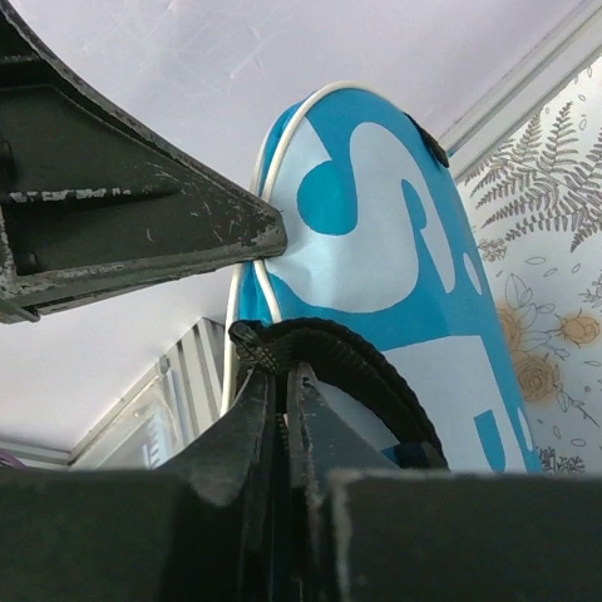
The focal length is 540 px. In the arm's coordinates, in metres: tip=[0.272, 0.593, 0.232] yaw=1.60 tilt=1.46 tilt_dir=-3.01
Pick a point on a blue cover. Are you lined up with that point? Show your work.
Blue cover: pixel (379, 270)
Where the gripper would land if lowered vertically: (283, 373)
Gap right in the picture ≈ 0.016 m
Gap up in the picture ≈ 0.042 m
Picture right, in the arm's axes = (cos(yaw), sin(yaw)) = (cos(1.60), sin(1.60)) = (-0.029, 1.000)
Picture up, in the arm's axes = (-sin(yaw), cos(yaw)) = (-1.000, -0.029)
Move = gap right * picture right + gap up * picture up = 0.016 * (-0.029, 1.000) + 0.042 * (-1.000, -0.029) = (-0.042, 0.015) m
New position = tip + move = (0.272, 0.593) + (-0.042, 0.015) = (0.230, 0.608) m
Length of the move = sqrt((-0.042)^2 + 0.015^2) = 0.045 m
Lined up (within 0.02 m)? 0.045 >= 0.02, so no
